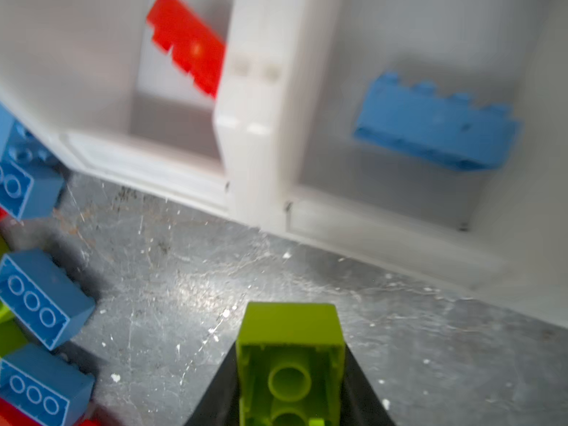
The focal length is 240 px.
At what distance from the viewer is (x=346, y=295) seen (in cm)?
15.4

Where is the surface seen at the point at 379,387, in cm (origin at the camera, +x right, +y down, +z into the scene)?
(6.2, 10.6, 15.7)

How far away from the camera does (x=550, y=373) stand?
0.444 feet

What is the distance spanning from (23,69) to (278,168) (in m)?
0.121

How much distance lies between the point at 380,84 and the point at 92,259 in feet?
0.735

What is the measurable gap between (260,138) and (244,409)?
7.9cm

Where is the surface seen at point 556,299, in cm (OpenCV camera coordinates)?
(10.3, 3.0, 8.9)

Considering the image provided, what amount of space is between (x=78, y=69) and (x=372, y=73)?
155mm

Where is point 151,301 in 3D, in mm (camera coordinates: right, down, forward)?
(-98, 62, 184)

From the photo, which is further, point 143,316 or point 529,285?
point 143,316

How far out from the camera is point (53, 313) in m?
0.175

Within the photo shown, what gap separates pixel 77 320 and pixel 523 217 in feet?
0.889

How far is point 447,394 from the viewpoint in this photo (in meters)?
0.149

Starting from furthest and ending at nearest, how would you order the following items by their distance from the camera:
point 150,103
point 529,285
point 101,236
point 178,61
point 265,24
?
point 101,236, point 150,103, point 178,61, point 529,285, point 265,24

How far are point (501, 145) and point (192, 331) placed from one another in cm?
20.7

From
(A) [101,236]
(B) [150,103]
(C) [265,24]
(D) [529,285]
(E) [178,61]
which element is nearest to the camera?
(C) [265,24]

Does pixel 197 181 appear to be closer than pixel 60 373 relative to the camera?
Yes

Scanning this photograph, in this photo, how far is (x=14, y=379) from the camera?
0.633 ft

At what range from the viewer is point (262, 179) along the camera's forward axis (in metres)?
0.090

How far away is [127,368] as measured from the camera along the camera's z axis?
0.196 metres

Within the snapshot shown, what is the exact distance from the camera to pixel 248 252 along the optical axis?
164mm

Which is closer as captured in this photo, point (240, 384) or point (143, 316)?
point (240, 384)

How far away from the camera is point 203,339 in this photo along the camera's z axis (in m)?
0.179
